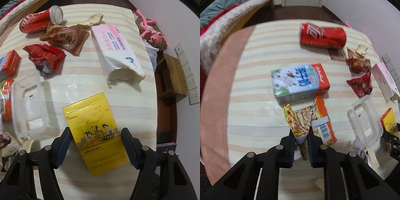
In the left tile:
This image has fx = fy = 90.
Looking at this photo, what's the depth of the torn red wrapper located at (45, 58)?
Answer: About 109 mm
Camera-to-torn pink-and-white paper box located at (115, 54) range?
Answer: About 111 mm
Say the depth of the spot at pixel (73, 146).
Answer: About 113 mm
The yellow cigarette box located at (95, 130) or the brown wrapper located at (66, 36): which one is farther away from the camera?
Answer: The brown wrapper
